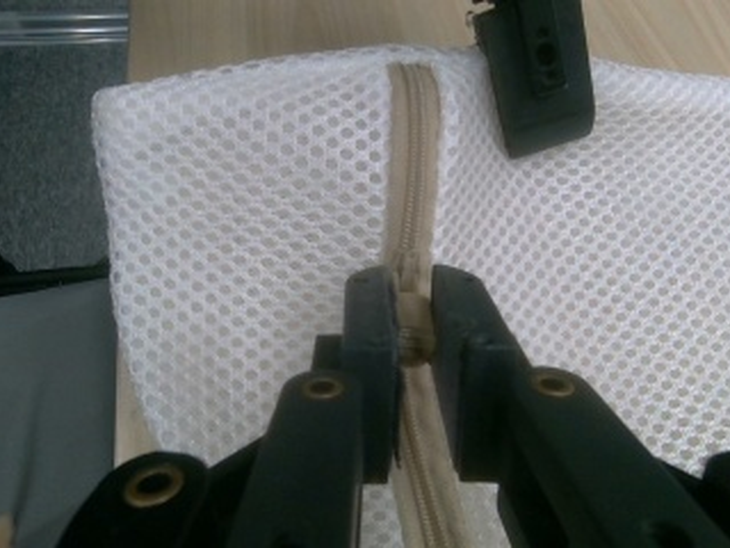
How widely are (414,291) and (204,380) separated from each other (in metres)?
0.046

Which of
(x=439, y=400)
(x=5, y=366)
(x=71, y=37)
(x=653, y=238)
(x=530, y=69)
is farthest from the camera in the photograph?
(x=71, y=37)

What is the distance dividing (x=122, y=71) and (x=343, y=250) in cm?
98.7

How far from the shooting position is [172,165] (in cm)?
12.3

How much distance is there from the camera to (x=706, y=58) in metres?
0.216

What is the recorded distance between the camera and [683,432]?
121 mm

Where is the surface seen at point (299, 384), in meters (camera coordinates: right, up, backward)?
(-0.009, -0.016, -0.070)

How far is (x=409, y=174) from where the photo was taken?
12.5 centimetres

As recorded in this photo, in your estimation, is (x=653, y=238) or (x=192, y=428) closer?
(x=192, y=428)

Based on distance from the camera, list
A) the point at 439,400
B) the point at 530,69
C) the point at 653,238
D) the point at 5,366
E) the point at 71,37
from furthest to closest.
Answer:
1. the point at 71,37
2. the point at 5,366
3. the point at 653,238
4. the point at 530,69
5. the point at 439,400

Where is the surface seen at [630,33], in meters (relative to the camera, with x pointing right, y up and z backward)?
(0.117, 0.106, -0.218)

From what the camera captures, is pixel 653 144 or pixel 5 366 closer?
pixel 653 144

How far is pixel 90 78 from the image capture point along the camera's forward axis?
0.898 meters

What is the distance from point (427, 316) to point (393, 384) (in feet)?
0.072

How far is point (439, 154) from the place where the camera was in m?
0.132

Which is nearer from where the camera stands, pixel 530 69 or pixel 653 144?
pixel 530 69

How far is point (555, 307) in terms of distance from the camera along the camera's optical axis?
14.2 centimetres

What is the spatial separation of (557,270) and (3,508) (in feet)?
0.653

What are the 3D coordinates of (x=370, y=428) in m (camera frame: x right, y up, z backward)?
(0.001, -0.023, -0.075)

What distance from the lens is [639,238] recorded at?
0.150m

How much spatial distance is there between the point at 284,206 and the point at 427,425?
57mm

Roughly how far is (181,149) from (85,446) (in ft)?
0.392

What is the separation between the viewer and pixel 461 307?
8.3 cm
